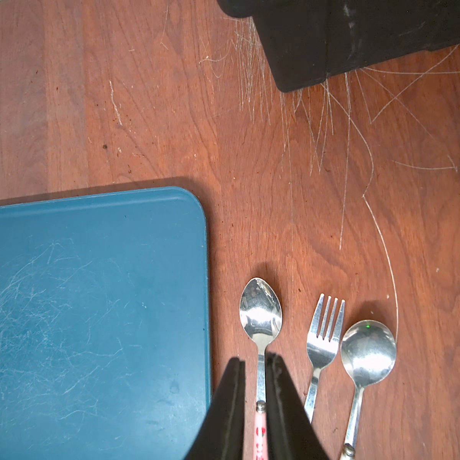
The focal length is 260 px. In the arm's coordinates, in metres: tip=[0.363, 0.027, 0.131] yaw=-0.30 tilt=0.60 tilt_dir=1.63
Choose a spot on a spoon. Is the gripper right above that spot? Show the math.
Spoon: at (260, 313)
Where the gripper would land: (295, 309)
Error right in the image ≈ -0.026 m
Error up in the image ≈ -0.003 m
Image right, in the arm's axes = (cos(yaw), sin(yaw)) = (cos(-0.30), sin(-0.30)) = (0.955, -0.296)
Image up, in the arm's axes = (-sin(yaw), cos(yaw)) = (0.296, 0.955)
Move = error right × image right + error up × image up = -0.026 × (0.955, -0.296) + (-0.003) × (0.296, 0.955) = (-0.026, 0.005) m
New position = tip + move = (0.363, 0.027) + (-0.026, 0.005) = (0.337, 0.032) m
Distance to move = √((-0.026)² + 0.005²) = 0.026 m
Lined up (within 0.02 m)? 0.026 ≥ 0.02, so no
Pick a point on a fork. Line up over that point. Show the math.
Fork: at (322, 342)
Where the gripper would land: (295, 309)
Error right in the image ≈ 0.020 m
Error up in the image ≈ -0.022 m
Image right, in the arm's axes = (cos(yaw), sin(yaw)) = (cos(-0.30), sin(-0.30)) = (0.955, -0.296)
Image up, in the arm's axes = (-sin(yaw), cos(yaw)) = (0.296, 0.955)
Move = error right × image right + error up × image up = 0.020 × (0.955, -0.296) + (-0.022) × (0.296, 0.955) = (0.013, -0.027) m
New position = tip + move = (0.363, 0.027) + (0.013, -0.027) = (0.376, 0.000) m
Distance to move = √(0.013² + (-0.027)²) = 0.030 m
Lined up to begin with (within 0.02 m)? 0.030 ≥ 0.02, so no
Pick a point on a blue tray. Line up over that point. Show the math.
Blue tray: at (66, 363)
Where the gripper would land: (295, 309)
Error right in the image ≈ -0.230 m
Error up in the image ≈ -0.062 m
Image right, in the arm's axes = (cos(yaw), sin(yaw)) = (cos(-0.30), sin(-0.30)) = (0.955, -0.296)
Image up, in the arm's axes = (-sin(yaw), cos(yaw)) = (0.296, 0.955)
Move = error right × image right + error up × image up = -0.230 × (0.955, -0.296) + (-0.062) × (0.296, 0.955) = (-0.238, 0.009) m
New position = tip + move = (0.363, 0.027) + (-0.238, 0.009) = (0.125, 0.036) m
Distance to move = √((-0.238)² + 0.009²) = 0.238 m
Lined up to begin with (within 0.02 m)? 0.238 ≥ 0.02, so no
